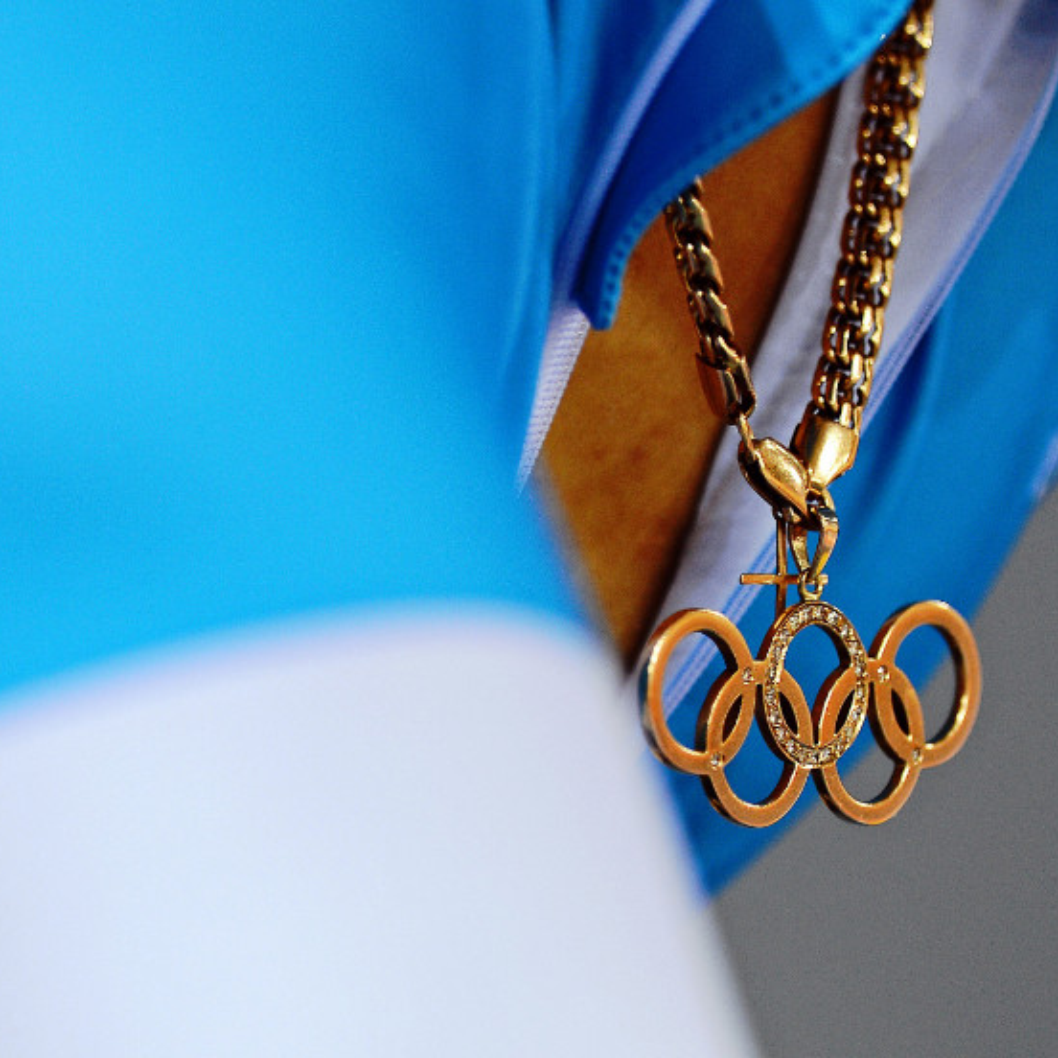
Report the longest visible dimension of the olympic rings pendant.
Roughly 5.5 cm.
